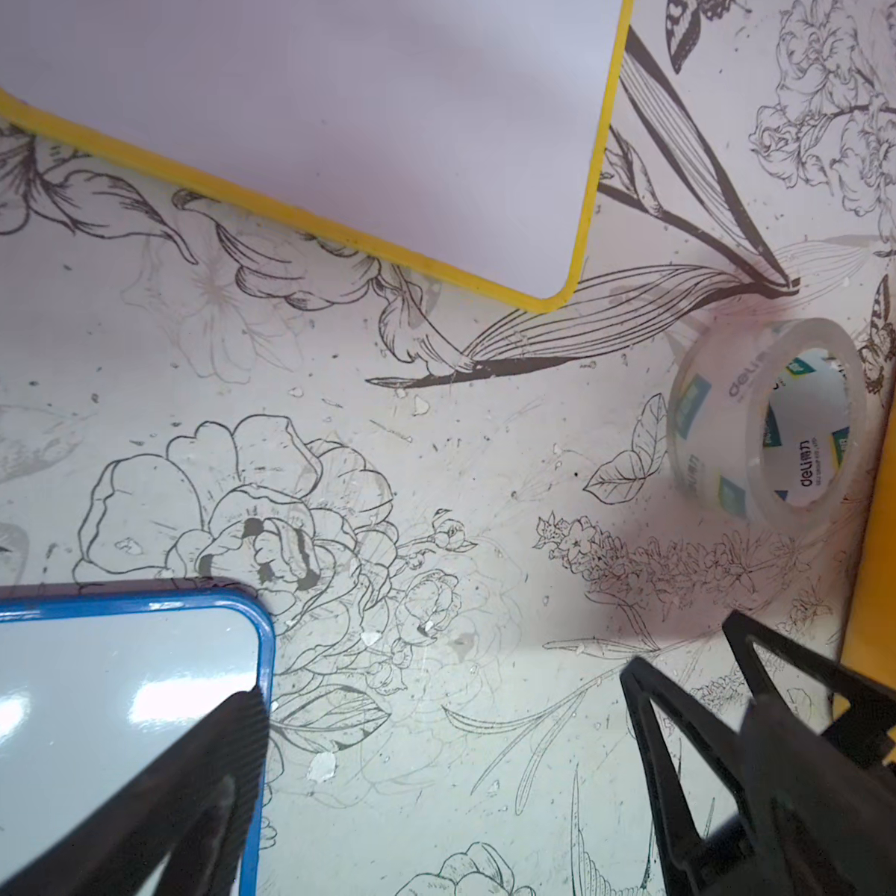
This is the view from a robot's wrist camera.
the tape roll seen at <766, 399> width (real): 4 in
